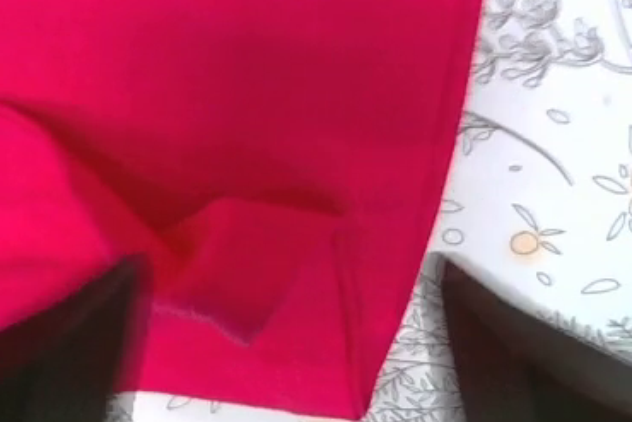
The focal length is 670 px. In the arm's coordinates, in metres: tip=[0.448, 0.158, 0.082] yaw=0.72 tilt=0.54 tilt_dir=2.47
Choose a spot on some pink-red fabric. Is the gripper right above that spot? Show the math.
Pink-red fabric: at (79, 14)
Where the gripper would land: (310, 173)
Offset right in the picture ~ -0.069 m
Offset up in the picture ~ 0.049 m
Picture right, in the arm's axes = (cos(yaw), sin(yaw)) = (cos(0.72), sin(0.72)) = (0.752, 0.659)
Picture up, in the arm's axes = (-sin(yaw), cos(yaw)) = (-0.659, 0.752)
Move = offset right * picture right + offset up * picture up = -0.069 * (0.752, 0.659) + 0.049 * (-0.659, 0.752) = (-0.084, -0.009) m
New position = tip + move = (0.448, 0.158) + (-0.084, -0.009) = (0.364, 0.149) m
Length of the move = sqrt((-0.084)**2 + (-0.009)**2) = 0.084 m
Lined up (within 0.02 m)? 0.084 >= 0.02, so no
